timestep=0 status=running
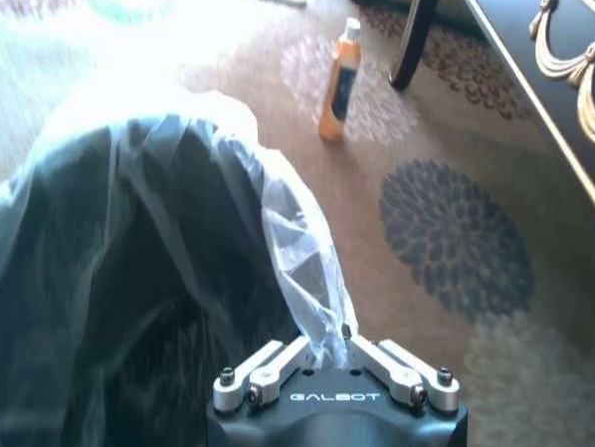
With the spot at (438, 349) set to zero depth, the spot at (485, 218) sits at 216 millimetres.
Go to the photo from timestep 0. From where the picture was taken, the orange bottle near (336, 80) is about 726 millimetres away.
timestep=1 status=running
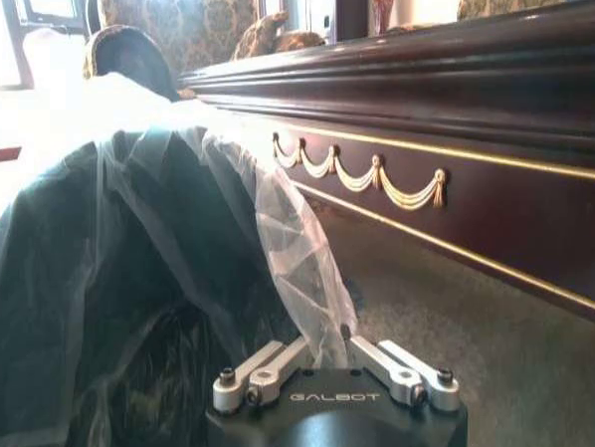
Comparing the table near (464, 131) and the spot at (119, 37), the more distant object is the spot at (119, 37).
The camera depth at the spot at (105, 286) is 197 millimetres.
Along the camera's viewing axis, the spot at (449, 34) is 343 millimetres out.
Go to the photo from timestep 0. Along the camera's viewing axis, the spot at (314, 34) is 1124 millimetres out.
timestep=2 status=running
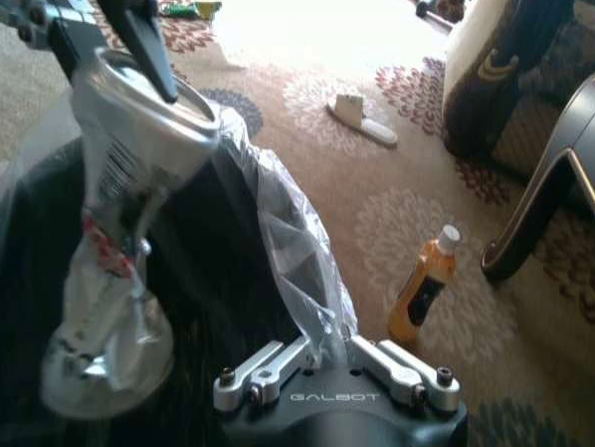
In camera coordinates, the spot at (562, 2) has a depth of 935 millimetres.
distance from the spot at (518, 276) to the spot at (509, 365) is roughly 272 millimetres
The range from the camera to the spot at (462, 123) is 1178 millimetres.
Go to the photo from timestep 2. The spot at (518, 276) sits 878 millimetres from the camera.
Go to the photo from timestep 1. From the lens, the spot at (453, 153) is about 397 millimetres away.
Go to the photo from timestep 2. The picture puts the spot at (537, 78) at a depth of 1004 millimetres.
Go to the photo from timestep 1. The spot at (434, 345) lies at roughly 762 millimetres from the camera.
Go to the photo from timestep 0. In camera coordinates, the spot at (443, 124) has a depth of 962 millimetres.
